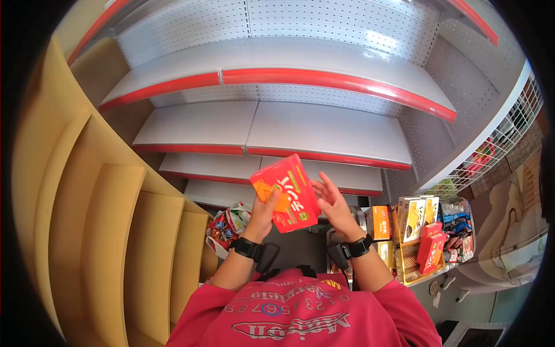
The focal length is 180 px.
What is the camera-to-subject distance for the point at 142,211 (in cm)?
58.9

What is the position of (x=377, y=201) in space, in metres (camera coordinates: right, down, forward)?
(0.681, 0.170, 1.145)

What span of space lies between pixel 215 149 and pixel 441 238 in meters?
0.930

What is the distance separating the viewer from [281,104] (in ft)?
2.583

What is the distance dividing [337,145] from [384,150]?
19.9cm

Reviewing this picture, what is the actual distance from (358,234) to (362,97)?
2.082 feet

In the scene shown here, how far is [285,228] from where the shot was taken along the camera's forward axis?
15.05 inches

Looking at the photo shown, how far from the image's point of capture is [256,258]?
1.157 feet

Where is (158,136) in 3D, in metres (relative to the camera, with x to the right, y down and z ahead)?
(-0.652, -0.217, 0.739)

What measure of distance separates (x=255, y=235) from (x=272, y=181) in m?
0.122

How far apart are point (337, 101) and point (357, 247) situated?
0.650 m

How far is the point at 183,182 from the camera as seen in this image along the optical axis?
1.274 metres

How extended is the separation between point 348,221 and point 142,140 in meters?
1.016

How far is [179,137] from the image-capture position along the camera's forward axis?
71.2 cm

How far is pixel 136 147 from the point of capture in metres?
0.702

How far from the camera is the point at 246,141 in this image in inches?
26.09

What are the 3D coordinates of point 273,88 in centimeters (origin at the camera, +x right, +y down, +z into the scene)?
(-4.4, -40.2, 72.1)

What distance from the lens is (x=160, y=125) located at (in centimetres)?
77.8
